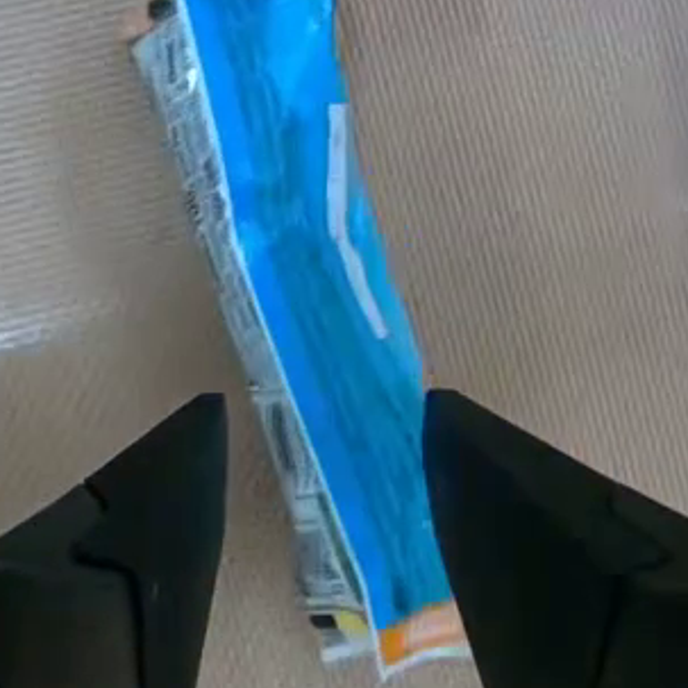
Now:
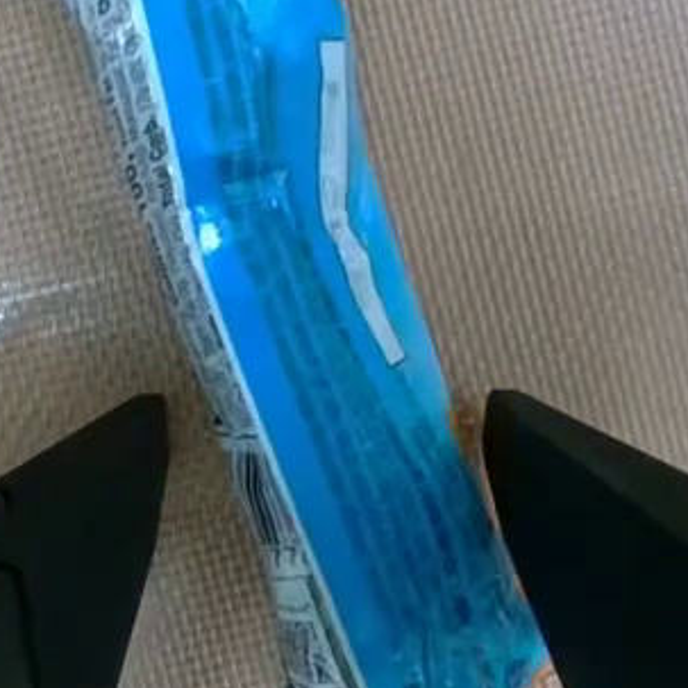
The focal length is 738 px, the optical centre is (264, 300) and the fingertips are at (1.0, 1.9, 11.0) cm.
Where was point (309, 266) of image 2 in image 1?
[320, 268]
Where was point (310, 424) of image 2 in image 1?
[322, 380]
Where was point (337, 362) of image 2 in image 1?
[340, 335]
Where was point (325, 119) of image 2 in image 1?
[331, 161]
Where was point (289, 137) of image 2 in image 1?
[306, 173]
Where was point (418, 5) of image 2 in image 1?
[400, 76]
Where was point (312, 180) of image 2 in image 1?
[321, 204]
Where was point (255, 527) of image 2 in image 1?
[278, 458]
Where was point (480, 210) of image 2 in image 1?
[446, 232]
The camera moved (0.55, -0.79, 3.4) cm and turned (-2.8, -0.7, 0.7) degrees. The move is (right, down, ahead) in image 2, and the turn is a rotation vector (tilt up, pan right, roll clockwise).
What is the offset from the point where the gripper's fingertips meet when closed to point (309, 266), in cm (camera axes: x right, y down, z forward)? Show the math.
In image 1: (320, 268)
Lens distortion: small
Corrected for the turn = (320, 268) rotated by (2.8, 0.7, -0.7) degrees = (329, 231)
Parallax in y = 231 - 266 = -35 px
Pixels from centre = 231 - 300 = -69 px
Depth = (focal length · move down - pixels from centre · move ahead) / parallax = (738 · (-0.79) - (-69) · 3.4) / (-35) = (-583.02 - (-234.6)) / (-35) = -348.42 / (-35) = 10.0 cm
Right of the camera = (x - centre x) · depth / focal length = (309 - 264) · 10.0 / 738 = 0.6 cm
Down from the camera = (y - centre y) · depth / focal length = (266 - 300) · 10.0 / 738 = -0.5 cm
Offset = (right, down, depth) - fingertips = (0.6, -0.5, 10.0) - (1.0, 1.9, 11.0) = (-0.4, -2.4, -1.0) cm
Would the fingertips close on that exact spot? no
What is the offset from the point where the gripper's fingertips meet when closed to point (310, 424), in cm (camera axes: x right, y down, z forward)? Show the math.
In image 1: (322, 380)
Lens distortion: small
Corrected for the turn = (322, 380) rotated by (2.8, 0.7, -0.7) degrees = (332, 343)
Parallax in y = 343 - 424 = -81 px
Pixels from centre = 343 - 300 = 43 px
Depth = (focal length · move down - pixels from centre · move ahead) / parallax = (738 · (-0.79) - 43 · 3.4) / (-81) = (-583.02 - 146.2) / (-81) = -729.22 / (-81) = 9.0 cm
Right of the camera = (x - centre x) · depth / focal length = (310 - 264) · 9.0 / 738 = 0.6 cm
Down from the camera = (y - centre y) · depth / focal length = (424 - 300) · 9.0 / 738 = 1.5 cm
Offset = (right, down, depth) - fingertips = (0.6, 1.5, 9.0) - (1.0, 1.9, 11.0) = (-0.4, -0.4, -2.0) cm
Would the fingertips close on that exact spot? maybe
